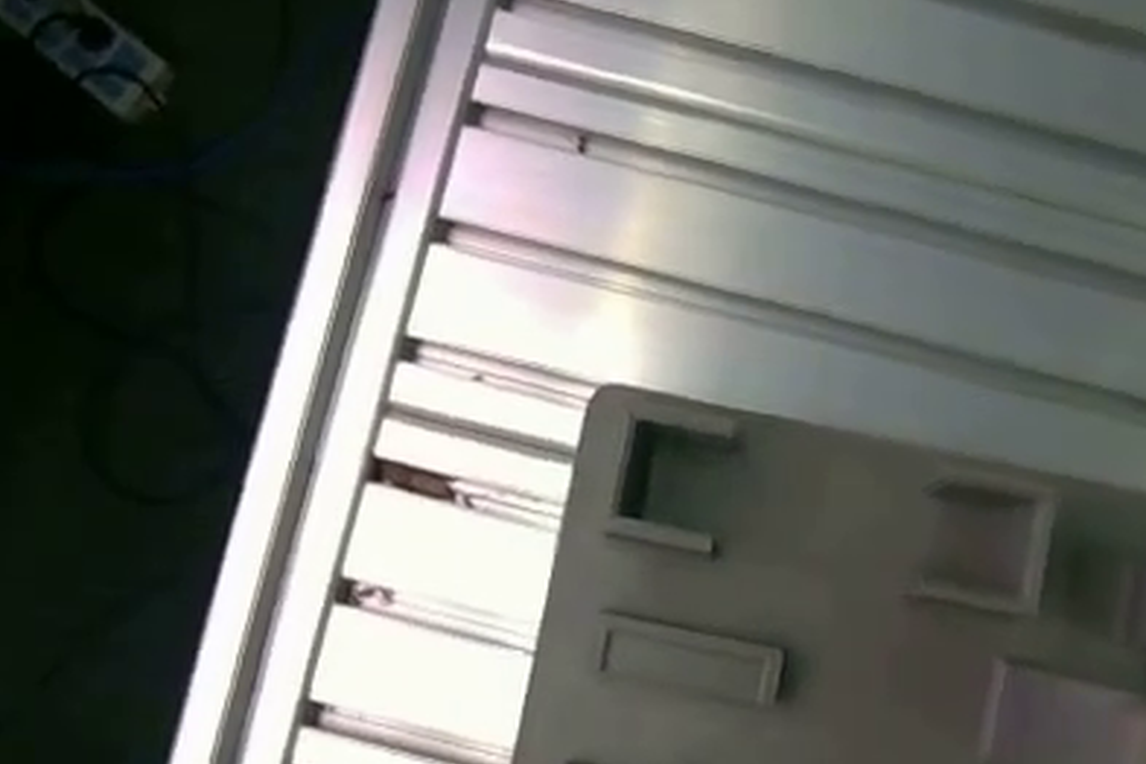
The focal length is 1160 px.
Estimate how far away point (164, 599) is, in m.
1.168
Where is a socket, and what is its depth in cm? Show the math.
Pixel: (129, 77)
Endpoints: (41, 55), (86, 1)
Size in the image = √((86 − 41)² + (55 − 1)²) = 70 px
True size ≈ 7.1 cm
Depth = focal length × true size / size in the image = 1160 × 7.1 / 70 = 117.7 cm
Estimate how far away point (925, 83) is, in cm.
37.6
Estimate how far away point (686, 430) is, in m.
0.332
